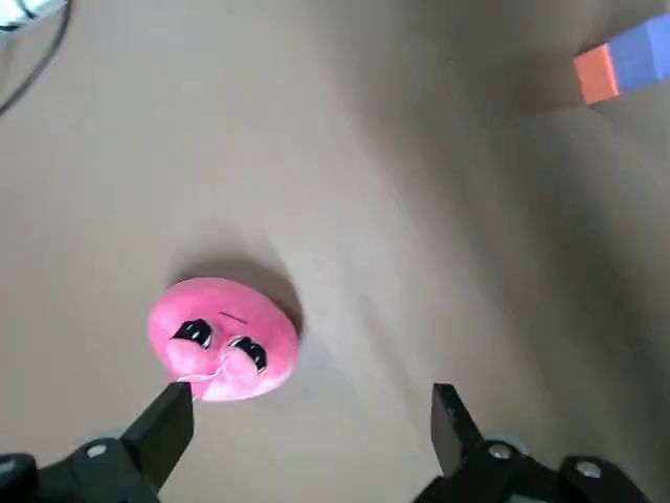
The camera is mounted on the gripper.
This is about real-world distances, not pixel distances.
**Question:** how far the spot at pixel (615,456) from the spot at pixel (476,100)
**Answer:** Roughly 577mm in a straight line.

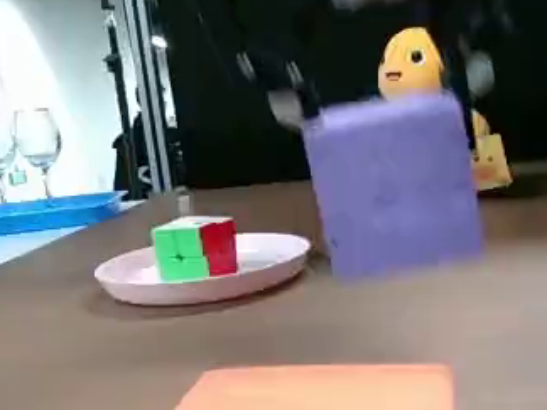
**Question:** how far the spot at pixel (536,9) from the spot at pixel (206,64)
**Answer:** Roughly 671mm in a straight line.

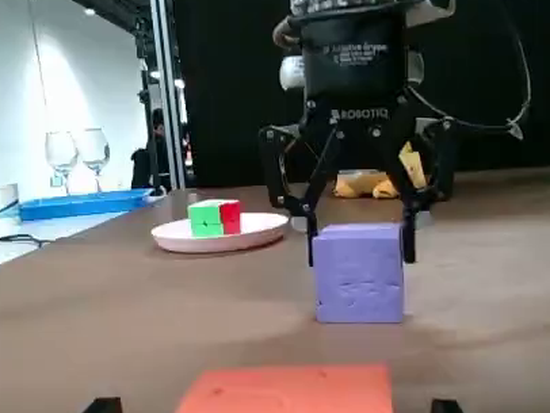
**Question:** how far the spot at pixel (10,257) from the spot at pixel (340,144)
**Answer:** Roughly 590mm in a straight line.

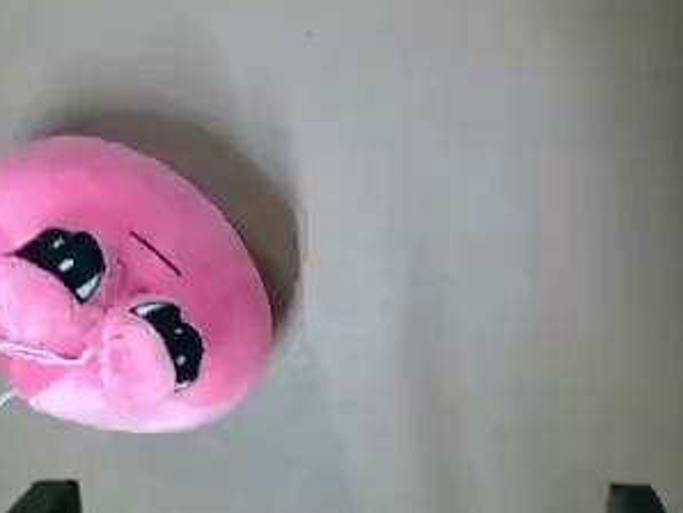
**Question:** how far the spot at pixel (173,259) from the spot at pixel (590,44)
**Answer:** Roughly 278mm in a straight line.

